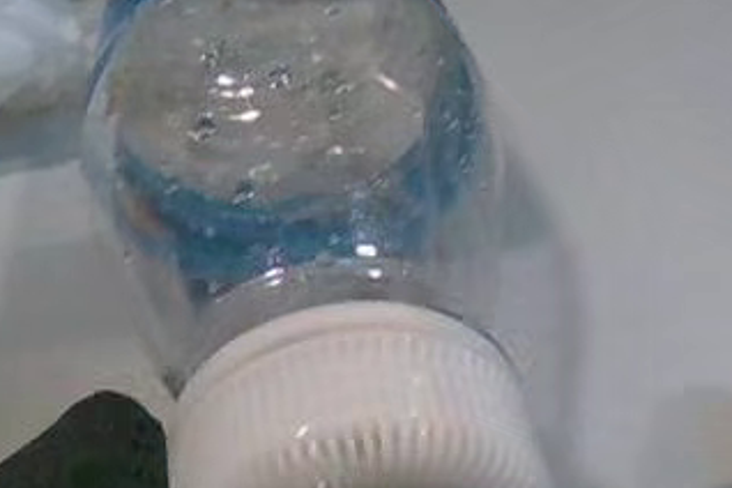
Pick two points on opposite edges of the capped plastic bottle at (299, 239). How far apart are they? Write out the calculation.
Physical span ≈ 4.3 cm
Endpoints: (132, 278), (498, 194)
Span in pixels = √((498 - 132)² + (278 - 194)²) = 376 px
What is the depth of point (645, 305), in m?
0.137
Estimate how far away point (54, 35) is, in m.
0.171
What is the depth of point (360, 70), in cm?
10.0
